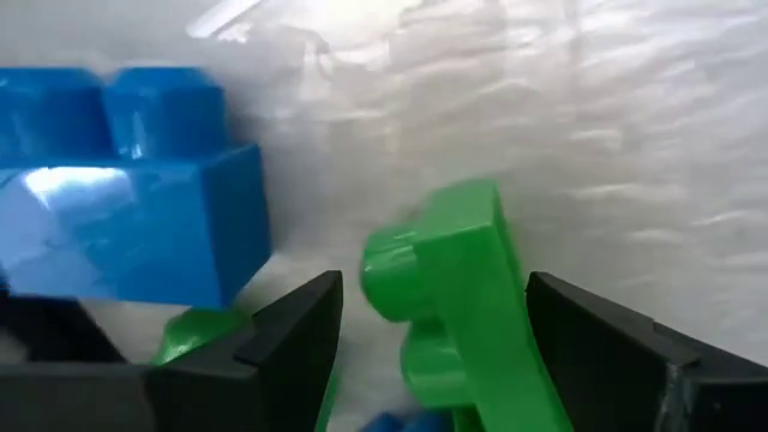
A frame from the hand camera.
Q1. If the image is rotated 180 degrees, which side of the big blue block located at [132, 192] does the green block located at [456, 300] end up on: left or right?
A1. left

Q2. If you removed whichever of the green block located at [456, 300] or the big blue block located at [132, 192] is further right in the image, which would remain?
A2. the big blue block

